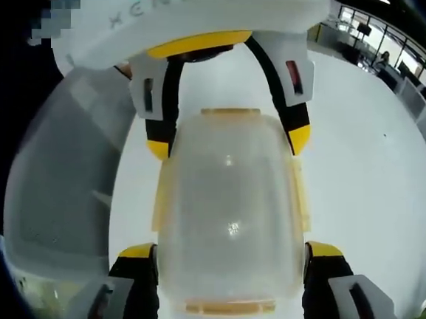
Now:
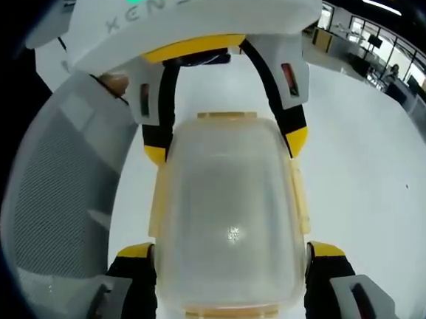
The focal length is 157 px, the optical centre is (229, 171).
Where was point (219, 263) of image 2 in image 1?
[210, 148]
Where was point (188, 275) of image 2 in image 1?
[185, 158]
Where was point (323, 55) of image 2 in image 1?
[312, 44]
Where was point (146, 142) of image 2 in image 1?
moved
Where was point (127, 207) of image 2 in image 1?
[136, 141]
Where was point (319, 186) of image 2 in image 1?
hidden
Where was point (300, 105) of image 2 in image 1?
on the gripper
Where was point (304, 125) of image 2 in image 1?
on the gripper
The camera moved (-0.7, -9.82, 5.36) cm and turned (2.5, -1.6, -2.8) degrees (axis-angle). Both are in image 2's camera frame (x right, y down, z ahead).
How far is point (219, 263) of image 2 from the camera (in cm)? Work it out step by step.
Match in image 1: (210, 148)
Lens distortion: too large to triangulate
Depth ≈ 11.7 cm
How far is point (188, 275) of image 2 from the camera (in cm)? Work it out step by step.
Match in image 1: (185, 158)
Lens distortion: too large to triangulate
Depth ≈ 10.9 cm
